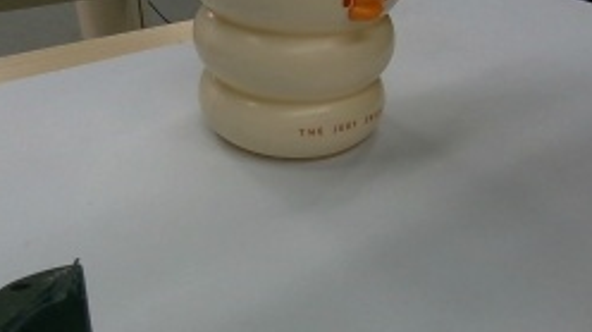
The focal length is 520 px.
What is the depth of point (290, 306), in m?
0.202
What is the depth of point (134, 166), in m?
0.267
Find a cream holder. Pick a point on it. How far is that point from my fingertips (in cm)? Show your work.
Where the fingertips would meet: at (347, 278), depth ≈ 11.4 cm
Cream holder: at (294, 65), depth ≈ 23.6 cm
Forward = object depth - fingertip depth = 23.6 - 11.4 = 12.2 cm
Right of the fingertips ≈ -1.3 cm
Down from the fingertips ≈ -8.9 cm
Distance = √(forward² + right² + down²) = √(12.2² + (-1.3)² + (-8.9)²) = 15.2 cm
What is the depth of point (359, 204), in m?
0.253
